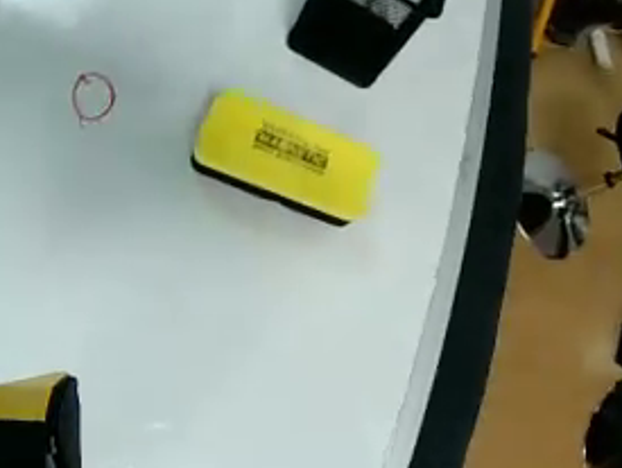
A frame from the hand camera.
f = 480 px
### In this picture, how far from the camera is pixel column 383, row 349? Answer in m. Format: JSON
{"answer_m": 0.297}

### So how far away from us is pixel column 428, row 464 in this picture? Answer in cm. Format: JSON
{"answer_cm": 28.8}

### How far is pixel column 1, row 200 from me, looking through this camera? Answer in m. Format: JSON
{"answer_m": 0.243}

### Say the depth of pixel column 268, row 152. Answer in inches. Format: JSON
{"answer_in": 10.8}

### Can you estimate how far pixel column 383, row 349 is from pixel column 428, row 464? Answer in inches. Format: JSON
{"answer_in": 3.5}

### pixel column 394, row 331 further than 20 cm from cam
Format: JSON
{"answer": true}

